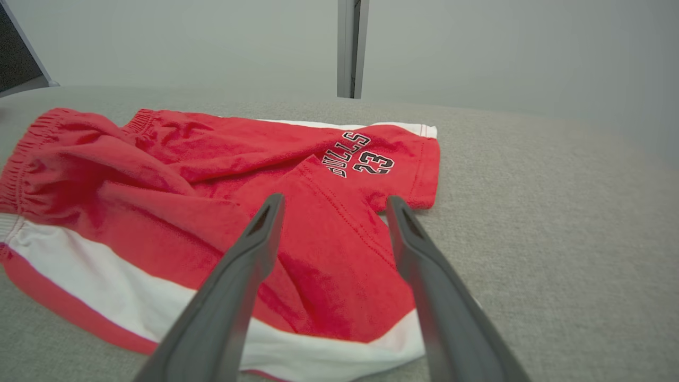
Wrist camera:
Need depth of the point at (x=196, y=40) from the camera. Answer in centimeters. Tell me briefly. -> Looking through the camera, the point at (x=196, y=40) is about 65.5 cm away.
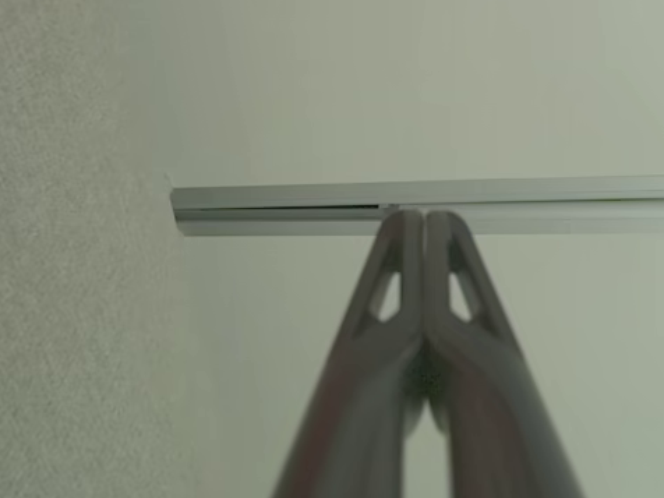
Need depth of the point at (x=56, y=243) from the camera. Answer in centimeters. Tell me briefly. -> Looking through the camera, the point at (x=56, y=243) is about 28.9 cm away.
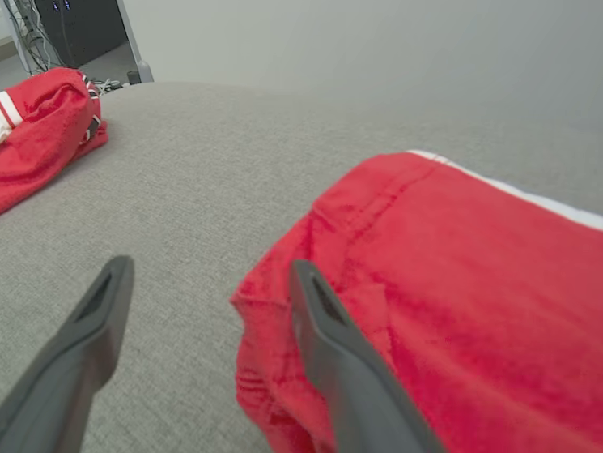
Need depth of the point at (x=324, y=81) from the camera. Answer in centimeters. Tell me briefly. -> Looking through the camera, the point at (x=324, y=81) is about 72.8 cm away.
